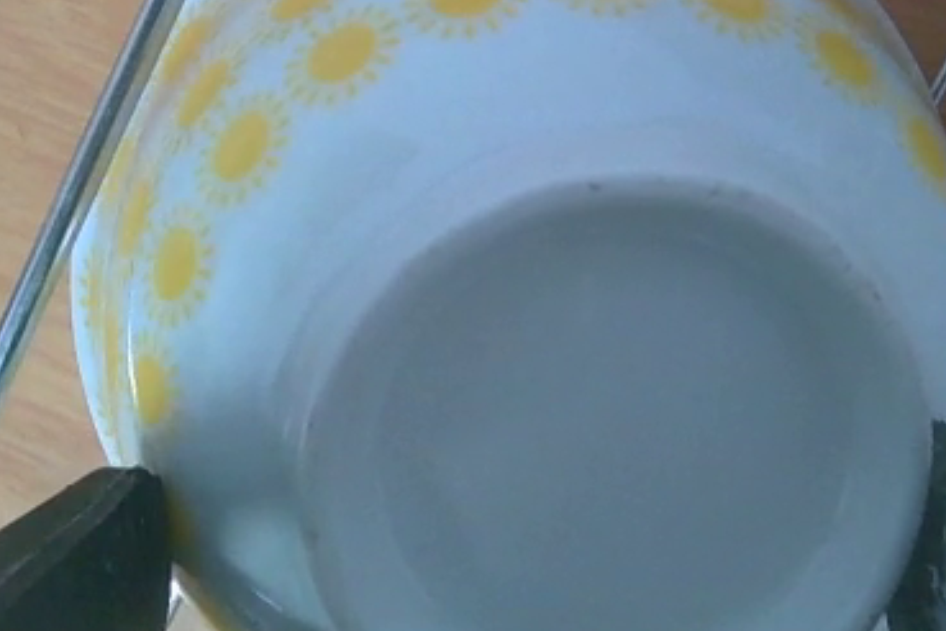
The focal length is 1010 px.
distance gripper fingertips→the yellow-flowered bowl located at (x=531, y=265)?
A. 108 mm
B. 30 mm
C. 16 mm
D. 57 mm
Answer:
B
